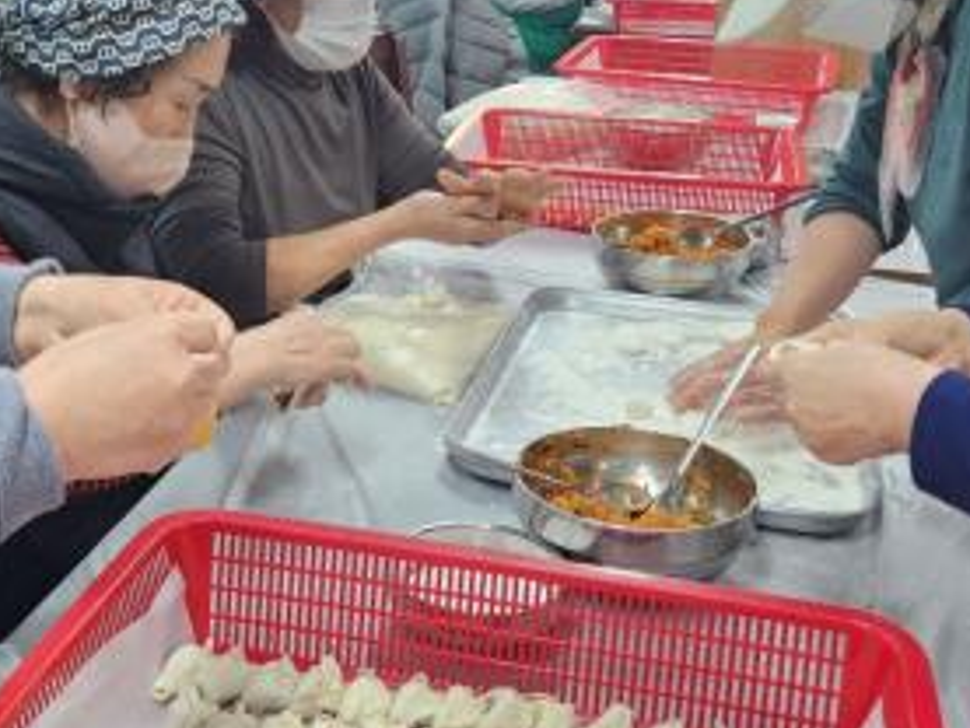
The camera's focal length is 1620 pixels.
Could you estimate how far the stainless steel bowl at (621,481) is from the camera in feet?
4.5
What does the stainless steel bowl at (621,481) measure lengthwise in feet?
0.6
